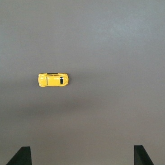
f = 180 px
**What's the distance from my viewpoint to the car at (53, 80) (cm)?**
Roughly 59.2 cm

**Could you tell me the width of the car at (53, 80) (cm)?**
Roughly 4.5 cm

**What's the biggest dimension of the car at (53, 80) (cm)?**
Roughly 10.5 cm

